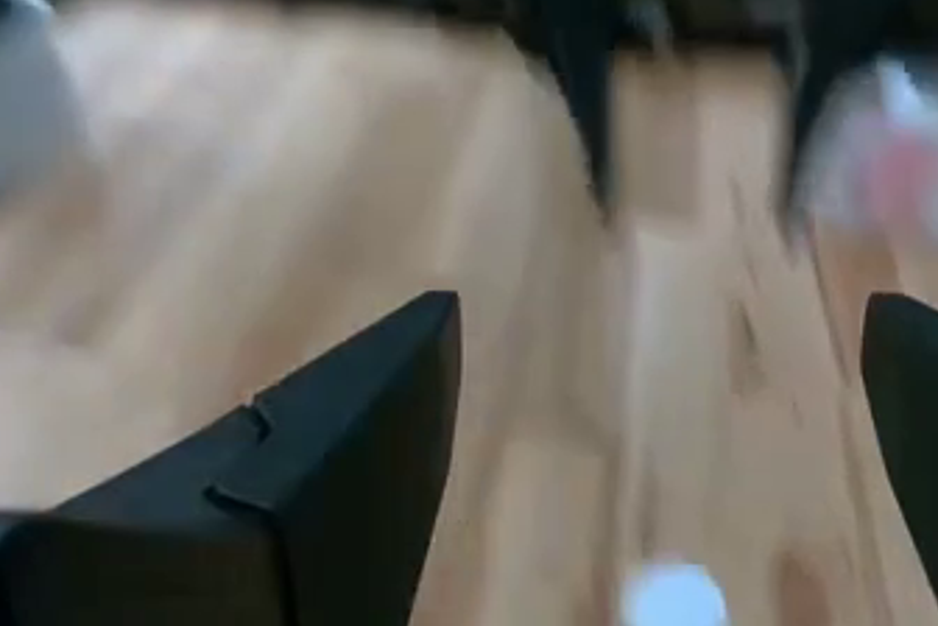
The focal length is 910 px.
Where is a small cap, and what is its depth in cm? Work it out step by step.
Pixel: (676, 610)
Edges: (621, 612), (724, 612)
Size in the image = 724 - 621 = 103 px
True size ≈ 3.6 cm
Depth = focal length × true size / size in the image = 910 × 3.6 / 103 = 31.8 cm
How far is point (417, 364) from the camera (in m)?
0.085
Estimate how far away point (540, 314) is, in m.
0.425
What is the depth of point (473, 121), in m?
0.556
